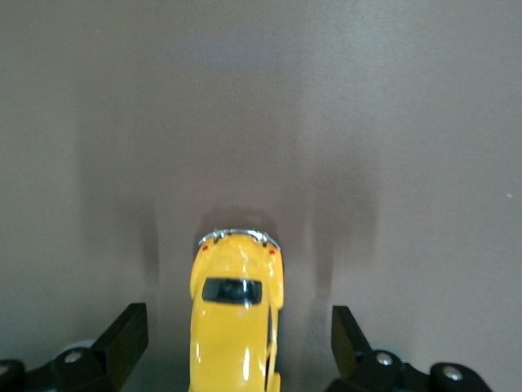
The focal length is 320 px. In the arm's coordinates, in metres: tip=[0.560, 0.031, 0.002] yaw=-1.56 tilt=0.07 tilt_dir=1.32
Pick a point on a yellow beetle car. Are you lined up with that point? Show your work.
Yellow beetle car: at (234, 322)
Spot straight below the gripper: (242, 312)
Gap right in the picture ≈ 0.000 m
Gap up in the picture ≈ 0.009 m (as if seen from straight overhead; perspective puts the point's pixel below the landing spot)
Picture right, in the arm's axes = (cos(yaw), sin(yaw)) = (cos(-1.56), sin(-1.56)) = (0.011, -1.000)
Picture up, in the arm's axes = (-sin(yaw), cos(yaw)) = (1.000, 0.011)
Move = gap right × picture right + gap up × picture up = 0.000 × (0.011, -1.000) + 0.009 × (1.000, 0.011) = (0.009, 0.000) m
New position = tip + move = (0.560, 0.031) + (0.009, 0.000) = (0.569, 0.031) m
Distance to move = √(0.009² + 0.000²) = 0.009 m
Lined up (within 0.02 m)? 0.009 < 0.02, so yes
